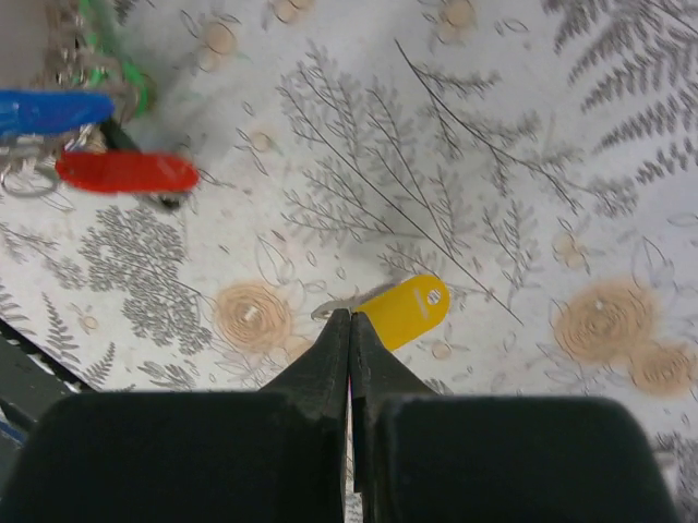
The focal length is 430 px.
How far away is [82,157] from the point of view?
0.139m

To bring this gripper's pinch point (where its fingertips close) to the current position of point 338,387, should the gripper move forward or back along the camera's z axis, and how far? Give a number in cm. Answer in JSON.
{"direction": "back", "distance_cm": 6.7}

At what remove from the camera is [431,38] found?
6.40 inches

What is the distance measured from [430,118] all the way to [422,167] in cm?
2.0

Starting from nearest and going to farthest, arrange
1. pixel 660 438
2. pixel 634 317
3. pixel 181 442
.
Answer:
pixel 181 442 → pixel 634 317 → pixel 660 438

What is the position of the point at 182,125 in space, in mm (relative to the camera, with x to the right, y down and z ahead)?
(-74, -61, 184)

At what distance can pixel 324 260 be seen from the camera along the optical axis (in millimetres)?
202

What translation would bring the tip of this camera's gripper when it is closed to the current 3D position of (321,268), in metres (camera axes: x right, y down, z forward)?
(-0.014, -0.018, 0.054)

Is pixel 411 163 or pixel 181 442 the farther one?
pixel 411 163

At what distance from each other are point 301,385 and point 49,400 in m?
0.247

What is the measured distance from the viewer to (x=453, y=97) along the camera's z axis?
0.557 ft

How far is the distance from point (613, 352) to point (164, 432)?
226mm

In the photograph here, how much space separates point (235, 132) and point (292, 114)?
27mm

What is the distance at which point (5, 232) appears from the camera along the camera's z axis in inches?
8.33

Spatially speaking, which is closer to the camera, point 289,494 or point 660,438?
point 289,494

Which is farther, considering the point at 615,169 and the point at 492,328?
the point at 492,328

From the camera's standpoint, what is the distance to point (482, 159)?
0.583 ft

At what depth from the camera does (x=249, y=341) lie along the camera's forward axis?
223 mm

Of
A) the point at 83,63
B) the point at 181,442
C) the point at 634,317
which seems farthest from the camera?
the point at 634,317

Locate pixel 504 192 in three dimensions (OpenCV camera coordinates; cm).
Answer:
(6.5, -3.2, 18.2)

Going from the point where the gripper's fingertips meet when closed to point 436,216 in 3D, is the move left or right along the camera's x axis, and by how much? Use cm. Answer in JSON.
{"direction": "right", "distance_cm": 3.8}

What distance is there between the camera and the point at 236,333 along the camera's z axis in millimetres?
222

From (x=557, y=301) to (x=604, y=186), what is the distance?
2.16 inches

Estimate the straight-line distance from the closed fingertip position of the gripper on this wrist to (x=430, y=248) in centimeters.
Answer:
6.4

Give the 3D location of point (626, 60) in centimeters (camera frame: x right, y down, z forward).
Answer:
(10.3, -7.8, 15.9)

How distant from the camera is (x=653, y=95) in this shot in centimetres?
16.3

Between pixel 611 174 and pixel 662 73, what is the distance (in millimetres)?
40
